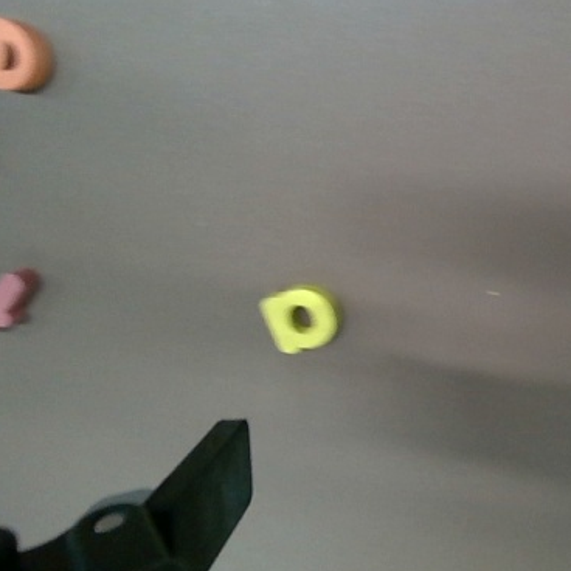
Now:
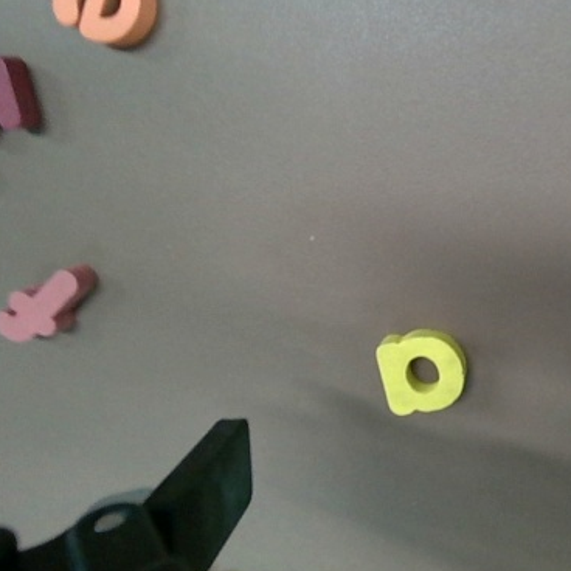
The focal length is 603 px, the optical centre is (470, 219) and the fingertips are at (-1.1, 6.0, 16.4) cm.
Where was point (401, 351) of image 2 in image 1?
[280, 303]
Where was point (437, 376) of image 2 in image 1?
[314, 319]
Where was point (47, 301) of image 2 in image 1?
[0, 300]
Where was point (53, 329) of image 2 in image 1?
[8, 322]
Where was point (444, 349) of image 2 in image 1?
[316, 298]
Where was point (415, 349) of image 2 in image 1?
[292, 300]
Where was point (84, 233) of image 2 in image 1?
[21, 242]
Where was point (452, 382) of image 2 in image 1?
[326, 323]
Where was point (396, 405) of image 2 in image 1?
[284, 346]
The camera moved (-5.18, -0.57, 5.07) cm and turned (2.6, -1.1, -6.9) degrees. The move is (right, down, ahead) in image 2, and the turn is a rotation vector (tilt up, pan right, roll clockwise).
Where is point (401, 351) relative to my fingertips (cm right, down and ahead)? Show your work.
Match in image 1: (280, 303)
Lens distortion: small
With the camera's turn undone = (280, 303) rotated by (-2.6, 1.1, 6.9) degrees = (281, 308)
Disparity in x = 281 - 401 = -120 px
Pixels from centre = 281 - 470 = -189 px
Depth = (focal length · move right - pixels from centre · move ahead) / disparity = (603 · (-5.18) - (-189) · 5.07) / (-120) = (-3123.54 - (-958.23)) / (-120) = -2165.31 / (-120) = 18.0 cm
Right of the camera = (x - centre x) · depth / focal length = (401 - 470) · 18.0 / 603 = -2.1 cm
Down from the camera = (y - centre y) · depth / focal length = (351 - 219) · 18.0 / 603 = 3.9 cm
Offset = (right, down, depth) - fingertips = (-2.1, 3.9, 18.0) - (-1.1, 6.0, 16.4) = (-1.0, -2.1, 1.6) cm
Would the fingertips close on that exact spot? no
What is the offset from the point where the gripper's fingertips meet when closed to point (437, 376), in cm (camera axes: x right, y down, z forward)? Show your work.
Match in image 1: (314, 319)
Lens distortion: small
With the camera's turn undone = (314, 319) rotated by (-2.6, 1.1, 6.9) degrees = (313, 328)
Disparity in x = 313 - 437 = -124 px
Pixels from centre = 313 - 470 = -157 px
Depth = (focal length · move right - pixels from centre · move ahead) / disparity = (603 · (-5.18) - (-157) · 5.07) / (-124) = (-3123.54 - (-795.99)) / (-124) = -2327.55 / (-124) = 18.8 cm
Right of the camera = (x - centre x) · depth / focal length = (437 - 470) · 18.8 / 603 = -1.0 cm
Down from the camera = (y - centre y) · depth / focal length = (376 - 219) · 18.8 / 603 = 4.9 cm
Offset = (right, down, depth) - fingertips = (-1.0, 4.9, 18.8) - (-1.1, 6.0, 16.4) = (0.1, -1.1, 2.4) cm
Would the fingertips close on that exact spot? no
